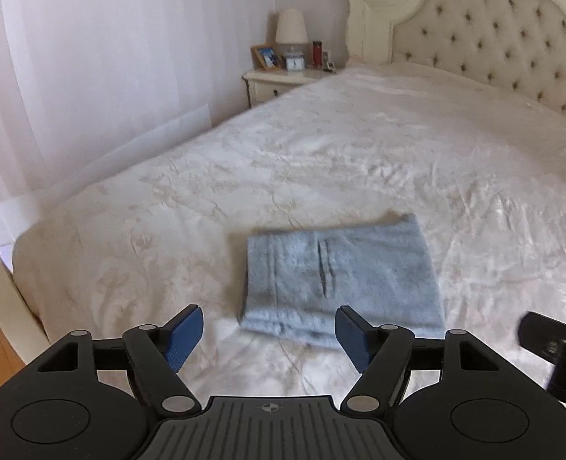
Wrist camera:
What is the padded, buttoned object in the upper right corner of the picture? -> A tufted headboard
How much farther from the camera is point (525, 121) than the bed seen at (357, 161)? -> 25 cm
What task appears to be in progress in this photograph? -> A blue-grey piece of cloth is being folded.
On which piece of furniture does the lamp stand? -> On the nightstand
